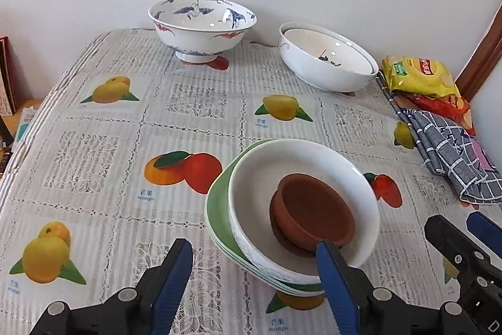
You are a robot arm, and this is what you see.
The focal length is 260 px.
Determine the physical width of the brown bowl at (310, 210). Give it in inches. 2.6 inches
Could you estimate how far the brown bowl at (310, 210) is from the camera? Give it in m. 0.202 metres
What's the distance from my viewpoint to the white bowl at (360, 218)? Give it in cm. 20.4 centimetres
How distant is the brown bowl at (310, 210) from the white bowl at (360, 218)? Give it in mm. 45 millimetres
